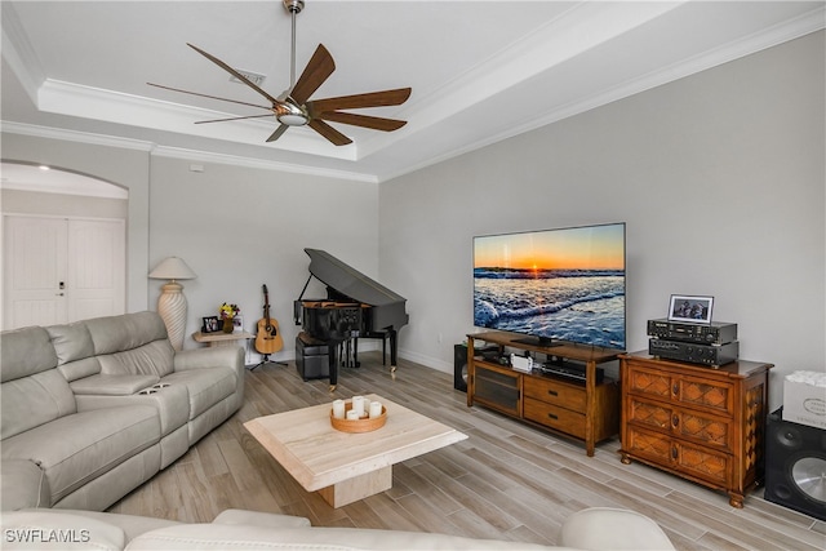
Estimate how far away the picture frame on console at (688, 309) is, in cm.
282.4
